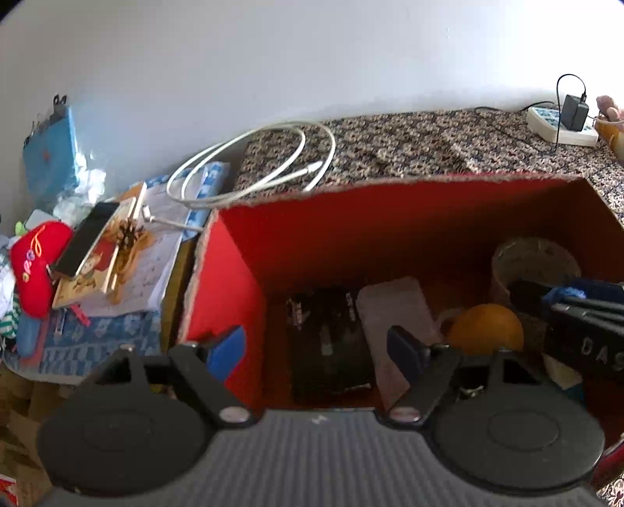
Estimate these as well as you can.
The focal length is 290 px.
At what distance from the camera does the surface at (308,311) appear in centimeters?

around 23.9 centimeters

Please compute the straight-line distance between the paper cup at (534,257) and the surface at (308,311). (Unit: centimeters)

around 20.2 centimeters

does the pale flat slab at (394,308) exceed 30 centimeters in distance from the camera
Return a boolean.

false

